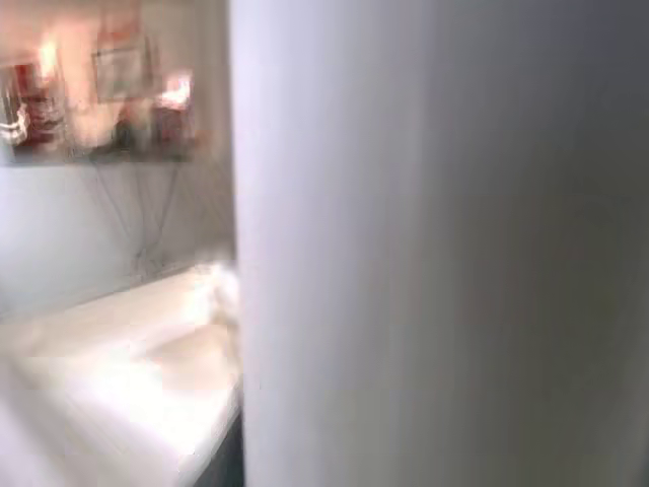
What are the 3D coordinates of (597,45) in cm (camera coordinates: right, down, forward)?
(2.8, -2.0, 4.1)

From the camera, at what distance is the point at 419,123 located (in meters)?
0.046

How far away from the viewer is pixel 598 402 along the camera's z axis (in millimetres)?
55

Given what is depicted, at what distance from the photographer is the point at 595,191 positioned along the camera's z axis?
0.046 meters

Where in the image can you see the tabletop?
(123, 366)

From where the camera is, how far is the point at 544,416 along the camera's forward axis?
54 mm

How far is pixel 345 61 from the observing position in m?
0.047

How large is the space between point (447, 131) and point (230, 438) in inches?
2.18

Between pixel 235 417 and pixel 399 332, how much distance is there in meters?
0.032

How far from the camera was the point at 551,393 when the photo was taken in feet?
0.176

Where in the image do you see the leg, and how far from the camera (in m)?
(426, 245), 0.049 m

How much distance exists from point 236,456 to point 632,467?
58mm

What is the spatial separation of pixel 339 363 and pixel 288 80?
3.7 centimetres

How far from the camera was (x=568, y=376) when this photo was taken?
0.053 metres

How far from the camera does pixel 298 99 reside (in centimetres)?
5.0

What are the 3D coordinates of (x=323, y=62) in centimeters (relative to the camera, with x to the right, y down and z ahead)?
(0.0, -2.0, 4.7)
